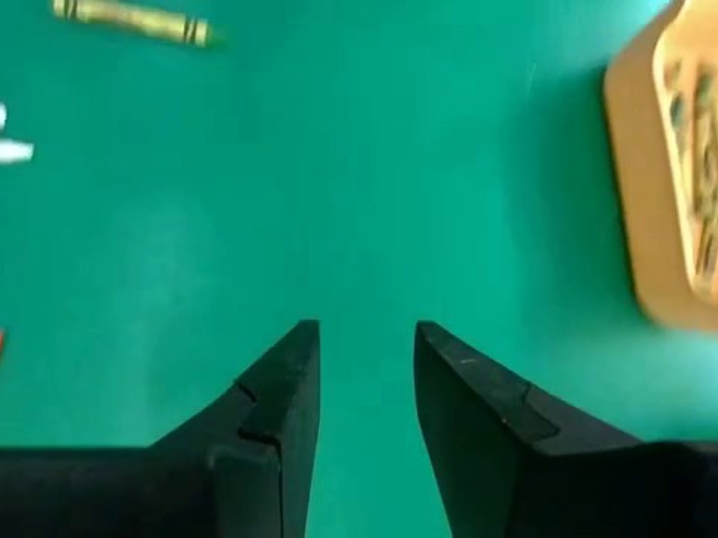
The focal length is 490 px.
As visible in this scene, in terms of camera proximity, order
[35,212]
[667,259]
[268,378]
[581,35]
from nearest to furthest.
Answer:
[268,378]
[35,212]
[667,259]
[581,35]

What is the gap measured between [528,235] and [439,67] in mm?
113

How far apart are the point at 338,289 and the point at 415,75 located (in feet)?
0.439

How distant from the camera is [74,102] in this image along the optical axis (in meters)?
0.239

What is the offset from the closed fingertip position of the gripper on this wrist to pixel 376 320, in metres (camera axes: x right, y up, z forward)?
(0.005, -0.011, 0.158)

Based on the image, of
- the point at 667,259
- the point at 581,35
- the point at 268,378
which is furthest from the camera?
the point at 581,35

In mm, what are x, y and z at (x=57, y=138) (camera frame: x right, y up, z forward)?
(-153, 66, 236)

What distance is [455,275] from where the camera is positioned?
28.2 cm

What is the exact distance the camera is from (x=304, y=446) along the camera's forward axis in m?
0.075

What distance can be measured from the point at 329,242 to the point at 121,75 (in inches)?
5.52

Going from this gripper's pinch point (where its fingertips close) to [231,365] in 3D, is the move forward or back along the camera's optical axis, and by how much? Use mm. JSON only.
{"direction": "forward", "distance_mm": 138}

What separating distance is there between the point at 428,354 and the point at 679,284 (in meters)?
0.232

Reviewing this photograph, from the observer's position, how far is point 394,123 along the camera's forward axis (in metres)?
0.280

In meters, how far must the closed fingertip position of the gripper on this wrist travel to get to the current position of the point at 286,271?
0.155

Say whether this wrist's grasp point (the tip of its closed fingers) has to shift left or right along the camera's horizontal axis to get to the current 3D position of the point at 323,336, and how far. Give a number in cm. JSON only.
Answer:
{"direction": "left", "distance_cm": 2.3}

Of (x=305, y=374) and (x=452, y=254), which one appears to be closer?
(x=305, y=374)

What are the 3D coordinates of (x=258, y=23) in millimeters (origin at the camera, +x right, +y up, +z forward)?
(-56, 137, 266)

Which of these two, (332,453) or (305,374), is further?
(332,453)

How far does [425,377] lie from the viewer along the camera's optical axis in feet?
0.321

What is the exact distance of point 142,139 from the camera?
0.246 metres

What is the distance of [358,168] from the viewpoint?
273mm

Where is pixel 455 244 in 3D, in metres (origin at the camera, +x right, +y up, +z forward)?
(0.055, 0.014, 0.283)

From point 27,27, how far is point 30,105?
0.041 metres

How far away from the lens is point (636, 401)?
30.2 centimetres

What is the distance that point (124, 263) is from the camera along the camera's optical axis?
0.239 metres

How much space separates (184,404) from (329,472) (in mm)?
83

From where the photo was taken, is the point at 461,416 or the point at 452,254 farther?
the point at 452,254
